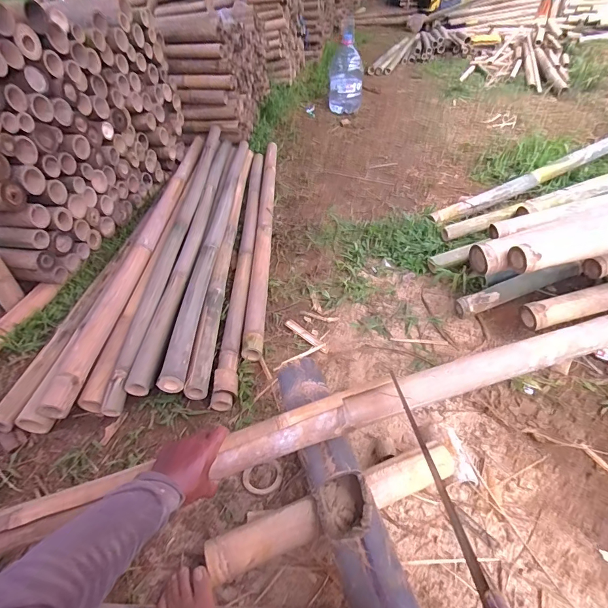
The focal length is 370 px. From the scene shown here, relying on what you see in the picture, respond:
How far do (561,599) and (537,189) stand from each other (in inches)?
65.12

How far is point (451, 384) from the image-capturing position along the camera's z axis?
0.662 m

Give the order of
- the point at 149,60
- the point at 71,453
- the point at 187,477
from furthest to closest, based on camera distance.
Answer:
the point at 149,60 > the point at 71,453 > the point at 187,477

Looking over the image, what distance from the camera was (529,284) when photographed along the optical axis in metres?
1.129

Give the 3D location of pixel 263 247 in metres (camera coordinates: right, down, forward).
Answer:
(-0.155, -0.215, 1.386)

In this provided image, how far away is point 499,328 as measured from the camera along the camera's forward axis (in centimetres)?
110.4

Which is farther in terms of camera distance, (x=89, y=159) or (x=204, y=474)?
(x=89, y=159)

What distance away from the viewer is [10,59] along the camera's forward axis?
1086 millimetres

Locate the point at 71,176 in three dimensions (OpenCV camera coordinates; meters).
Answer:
(-0.822, -0.450, 1.292)

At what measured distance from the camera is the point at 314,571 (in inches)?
26.12

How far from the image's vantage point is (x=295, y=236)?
4.942 ft

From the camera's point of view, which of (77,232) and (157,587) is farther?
(77,232)

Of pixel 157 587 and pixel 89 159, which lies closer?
pixel 157 587

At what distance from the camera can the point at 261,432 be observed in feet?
1.983

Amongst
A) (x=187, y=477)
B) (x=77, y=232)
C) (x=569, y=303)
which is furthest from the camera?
(x=77, y=232)

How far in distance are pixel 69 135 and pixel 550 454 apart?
1.721 m

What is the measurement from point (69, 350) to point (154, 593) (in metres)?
0.611

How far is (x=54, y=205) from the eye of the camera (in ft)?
4.013

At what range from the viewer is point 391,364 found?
40.44 inches

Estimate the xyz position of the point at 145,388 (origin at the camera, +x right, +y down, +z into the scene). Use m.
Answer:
(-0.377, 0.200, 0.869)

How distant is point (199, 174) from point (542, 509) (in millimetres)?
1757

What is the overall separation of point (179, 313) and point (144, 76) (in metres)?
1.404

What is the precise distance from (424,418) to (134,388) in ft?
2.312
